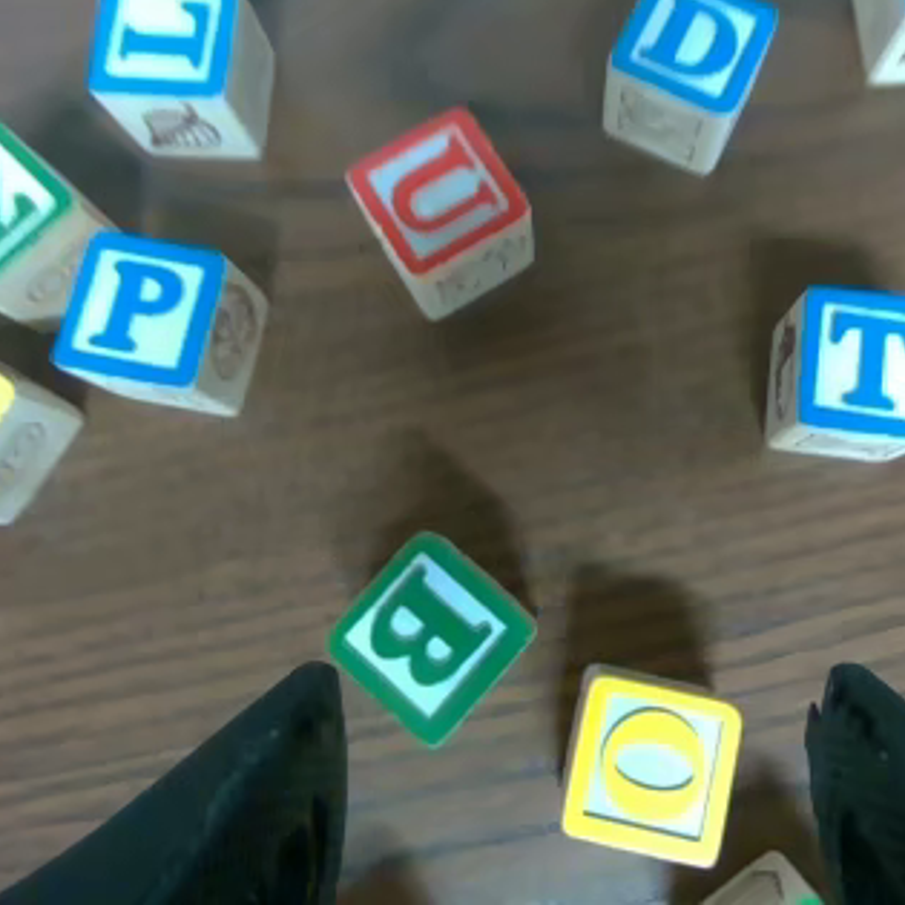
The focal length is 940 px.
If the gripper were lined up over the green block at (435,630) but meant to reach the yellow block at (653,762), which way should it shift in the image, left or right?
right
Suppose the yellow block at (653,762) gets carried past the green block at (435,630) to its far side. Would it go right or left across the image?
left
